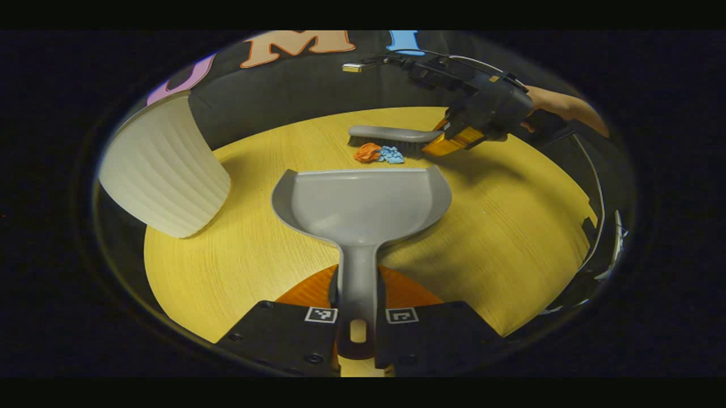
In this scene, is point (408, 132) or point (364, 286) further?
point (408, 132)

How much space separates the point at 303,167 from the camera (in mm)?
287

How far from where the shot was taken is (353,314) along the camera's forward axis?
96 mm

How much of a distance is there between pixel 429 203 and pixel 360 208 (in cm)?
8.3

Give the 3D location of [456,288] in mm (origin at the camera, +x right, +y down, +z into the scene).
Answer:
(94, 95, 146)

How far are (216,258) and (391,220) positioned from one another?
233 millimetres

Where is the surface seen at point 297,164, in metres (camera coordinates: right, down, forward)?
(-0.115, -0.083, 0.294)

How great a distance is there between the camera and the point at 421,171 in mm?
237

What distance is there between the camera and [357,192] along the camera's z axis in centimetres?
22.1

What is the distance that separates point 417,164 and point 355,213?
6.00 inches

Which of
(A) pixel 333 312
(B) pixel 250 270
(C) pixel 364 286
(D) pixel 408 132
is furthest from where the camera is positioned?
(D) pixel 408 132

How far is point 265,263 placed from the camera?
17.0 centimetres

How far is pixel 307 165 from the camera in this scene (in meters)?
0.290

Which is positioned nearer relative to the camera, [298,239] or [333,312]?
[333,312]

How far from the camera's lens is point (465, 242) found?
0.591 ft

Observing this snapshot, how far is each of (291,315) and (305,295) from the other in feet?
0.083

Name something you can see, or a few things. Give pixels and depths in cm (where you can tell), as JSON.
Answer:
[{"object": "yellow counter", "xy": [227, 266], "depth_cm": 16.2}, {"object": "white ribbed garbage bin", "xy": [161, 164]}, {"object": "grey dustpan", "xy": [361, 201], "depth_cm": 21.2}]

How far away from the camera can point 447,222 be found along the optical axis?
0.655 ft
